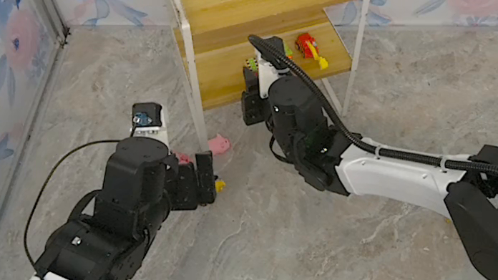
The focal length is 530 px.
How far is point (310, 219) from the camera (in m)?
0.95
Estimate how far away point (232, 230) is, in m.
0.93
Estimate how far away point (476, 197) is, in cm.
54.1
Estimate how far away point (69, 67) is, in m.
1.17
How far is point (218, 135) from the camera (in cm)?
103.0
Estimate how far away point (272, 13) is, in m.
0.79
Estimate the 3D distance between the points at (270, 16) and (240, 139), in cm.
34.0
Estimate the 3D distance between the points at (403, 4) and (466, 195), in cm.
75.6
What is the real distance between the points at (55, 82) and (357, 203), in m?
0.70
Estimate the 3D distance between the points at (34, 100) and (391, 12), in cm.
82.5
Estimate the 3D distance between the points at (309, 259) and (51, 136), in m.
0.56
